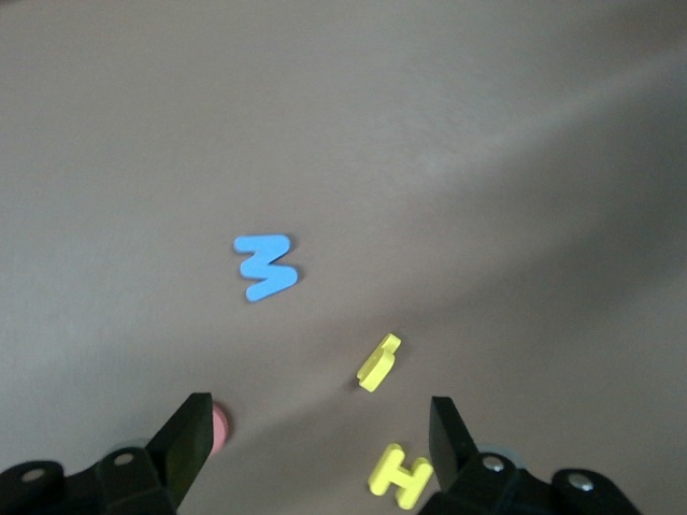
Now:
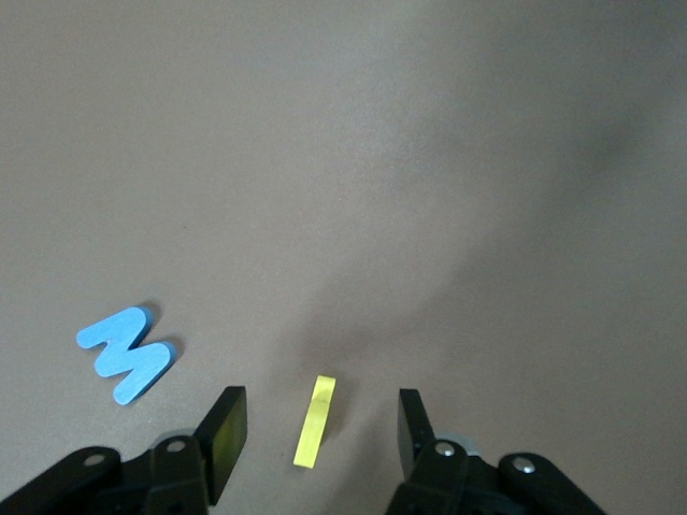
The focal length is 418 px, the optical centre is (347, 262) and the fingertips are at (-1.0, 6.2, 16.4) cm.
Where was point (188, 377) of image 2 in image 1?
[300, 299]
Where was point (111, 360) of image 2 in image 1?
[253, 267]
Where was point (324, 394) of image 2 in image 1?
[390, 347]
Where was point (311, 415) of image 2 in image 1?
[377, 357]
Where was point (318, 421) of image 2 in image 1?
[383, 363]
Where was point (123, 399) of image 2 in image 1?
[252, 297]
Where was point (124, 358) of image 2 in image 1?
[262, 269]
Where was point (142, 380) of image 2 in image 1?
[269, 288]
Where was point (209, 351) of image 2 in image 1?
[320, 285]
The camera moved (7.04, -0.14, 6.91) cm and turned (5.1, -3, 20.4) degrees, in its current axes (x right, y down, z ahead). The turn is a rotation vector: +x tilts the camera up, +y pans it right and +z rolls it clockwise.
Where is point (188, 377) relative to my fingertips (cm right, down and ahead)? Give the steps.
Same point in image 1: (300, 299)
Lens distortion: small
Without the rotation = (300, 299) rotated by (-5.1, 3, -20.4) degrees = (344, 346)
Disparity in x = 344 - 188 = 156 px
Pixels from centre = 344 - 347 = -3 px
Depth = (focal length * move right - pixels from centre * move ahead) / disparity = (418 * 7.04 - (-3) * 6.91) / 156 = (2942.72 - (-20.73)) / 156 = 2963.45 / 156 = 19.0 cm
Right of the camera = (x - centre x) * depth / focal length = (188 - 347) * 19.0 / 418 = -7.2 cm
Down from the camera = (y - centre y) * depth / focal length = (377 - 262) * 19.0 / 418 = 5.2 cm
Offset = (right, down, depth) - fingertips = (-7.2, 5.2, 19.0) - (-1.0, 6.2, 16.4) = (-6.2, -1.0, 2.6) cm
Between the fingers? no
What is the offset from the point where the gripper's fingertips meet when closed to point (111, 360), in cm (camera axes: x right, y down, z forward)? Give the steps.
Same point in image 1: (253, 267)
Lens distortion: small
Without the rotation = (253, 267) rotated by (-5.1, 3, -20.4) degrees = (289, 332)
Disparity in x = 289 - 111 = 178 px
Pixels from centre = 289 - 347 = -58 px
Depth = (focal length * move right - pixels from centre * move ahead) / disparity = (418 * 7.04 - (-58) * 6.91) / 178 = (2942.72 - (-400.78)) / 178 = 3343.5 / 178 = 18.8 cm
Right of the camera = (x - centre x) * depth / focal length = (111 - 347) * 18.8 / 418 = -10.6 cm
Down from the camera = (y - centre y) * depth / focal length = (360 - 262) * 18.8 / 418 = 4.4 cm
Offset = (right, down, depth) - fingertips = (-10.6, 4.4, 18.8) - (-1.0, 6.2, 16.4) = (-9.6, -1.8, 2.4) cm
Between the fingers? no
